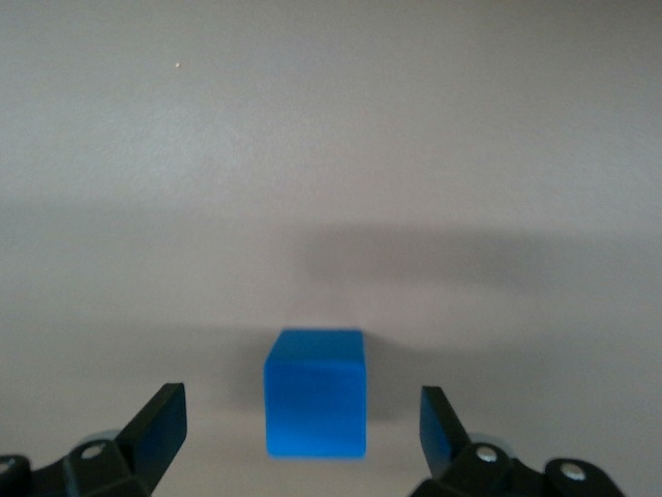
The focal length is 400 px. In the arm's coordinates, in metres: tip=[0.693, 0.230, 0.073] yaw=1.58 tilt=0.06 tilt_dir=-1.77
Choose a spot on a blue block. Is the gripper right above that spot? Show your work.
Blue block: pixel (316, 408)
Going straight down, the gripper lands at: (313, 371)
Offset right in the picture ≈ 0.001 m
Offset up in the picture ≈ -0.019 m
Picture right, in the arm's axes = (cos(yaw), sin(yaw)) = (cos(1.58), sin(1.58)) = (-0.009, 1.000)
Picture up, in the arm's axes = (-sin(yaw), cos(yaw)) = (-1.000, -0.009)
Move = offset right × picture right + offset up × picture up = 0.001 × (-0.009, 1.000) + (-0.019) × (-1.000, -0.009) = (0.019, 0.001) m
Goal = tip + move = (0.693, 0.230) + (0.019, 0.001) = (0.712, 0.231) m
Length of the move = √(0.019² + 0.001²) = 0.019 m
Lined up (within 0.02 m)? 0.019 < 0.02, so yes
